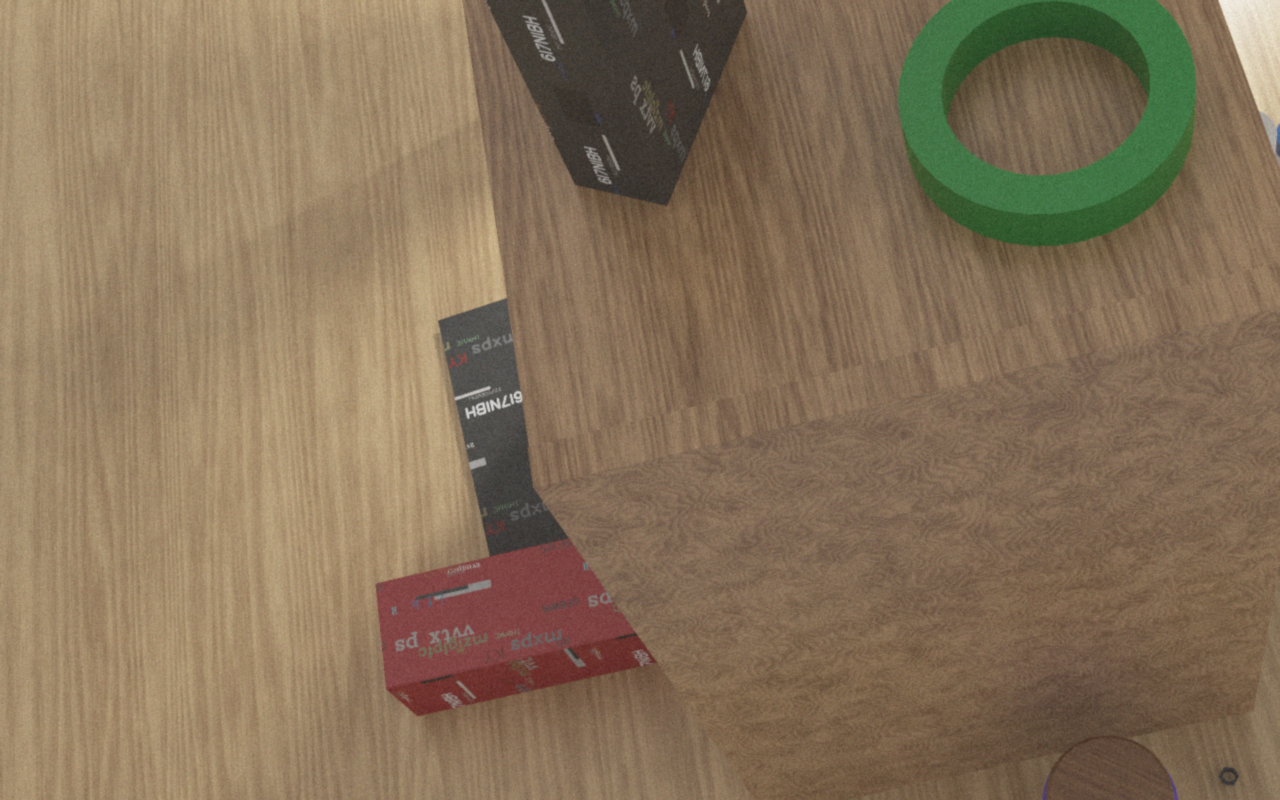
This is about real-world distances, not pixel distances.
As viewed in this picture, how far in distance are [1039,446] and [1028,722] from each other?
380 mm

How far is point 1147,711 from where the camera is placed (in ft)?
3.775

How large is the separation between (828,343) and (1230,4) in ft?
2.488

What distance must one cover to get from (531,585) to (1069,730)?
0.335 meters

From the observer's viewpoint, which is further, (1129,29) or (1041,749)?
(1041,749)

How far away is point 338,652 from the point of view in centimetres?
133.0

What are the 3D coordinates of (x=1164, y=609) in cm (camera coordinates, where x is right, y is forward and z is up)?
(25.8, 99.5, -10.3)

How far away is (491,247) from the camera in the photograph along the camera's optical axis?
4.709 ft

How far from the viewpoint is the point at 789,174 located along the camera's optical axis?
78.6 centimetres

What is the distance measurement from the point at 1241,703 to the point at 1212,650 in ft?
0.385

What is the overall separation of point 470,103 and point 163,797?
54.1 cm

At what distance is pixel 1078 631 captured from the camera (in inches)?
39.53

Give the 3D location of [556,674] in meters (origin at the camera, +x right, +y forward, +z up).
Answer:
(-0.052, 1.268, -0.172)

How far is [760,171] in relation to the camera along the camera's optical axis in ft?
2.590

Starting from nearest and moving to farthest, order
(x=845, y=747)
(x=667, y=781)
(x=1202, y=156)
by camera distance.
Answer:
(x=1202, y=156)
(x=845, y=747)
(x=667, y=781)

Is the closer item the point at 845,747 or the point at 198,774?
the point at 845,747

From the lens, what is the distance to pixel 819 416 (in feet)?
2.427

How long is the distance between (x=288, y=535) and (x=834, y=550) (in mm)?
610

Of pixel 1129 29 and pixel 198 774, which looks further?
pixel 198 774

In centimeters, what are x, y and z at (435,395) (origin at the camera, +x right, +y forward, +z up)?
(-14.1, 139.5, 0.3)

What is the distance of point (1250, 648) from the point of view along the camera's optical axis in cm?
107.5

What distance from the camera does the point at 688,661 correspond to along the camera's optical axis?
95.2 centimetres

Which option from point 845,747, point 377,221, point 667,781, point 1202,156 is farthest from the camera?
point 377,221
